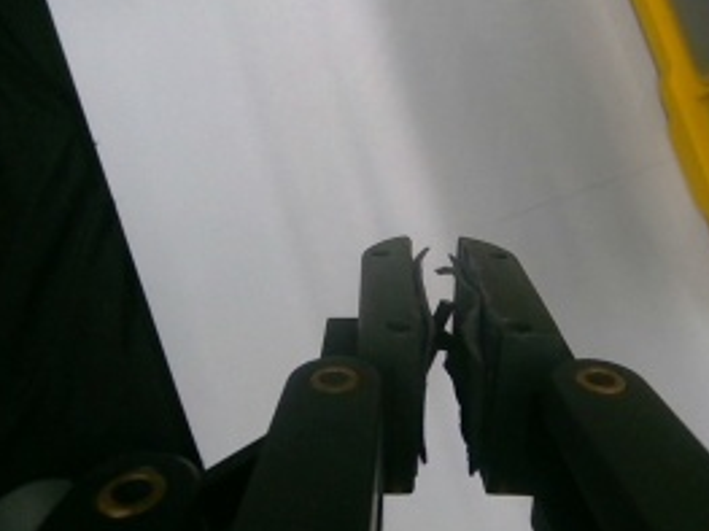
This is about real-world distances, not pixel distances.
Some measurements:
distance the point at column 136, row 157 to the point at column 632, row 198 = 30 centimetres
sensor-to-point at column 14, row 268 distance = 41 centimetres
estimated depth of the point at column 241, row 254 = 35 centimetres
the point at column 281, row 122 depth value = 36 centimetres
